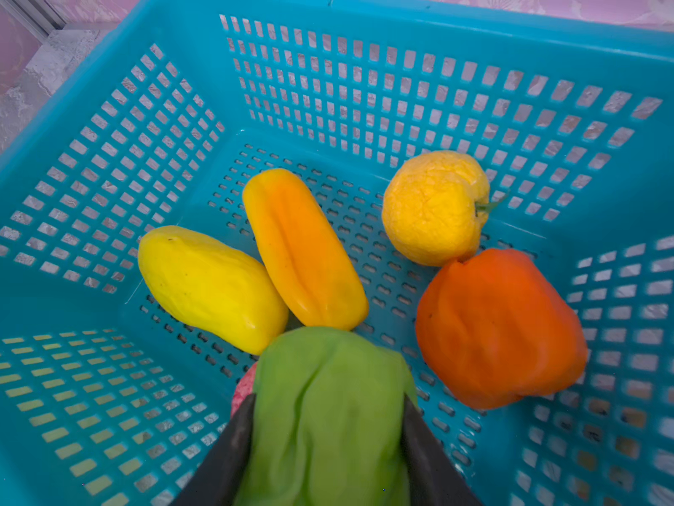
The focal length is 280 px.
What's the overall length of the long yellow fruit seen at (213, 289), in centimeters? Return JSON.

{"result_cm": 10.9}

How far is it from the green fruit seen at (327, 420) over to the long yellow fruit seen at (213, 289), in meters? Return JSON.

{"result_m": 0.118}

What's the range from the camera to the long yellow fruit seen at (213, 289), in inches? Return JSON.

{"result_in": 6.7}

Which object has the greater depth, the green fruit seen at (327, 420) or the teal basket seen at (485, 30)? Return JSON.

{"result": "teal basket"}

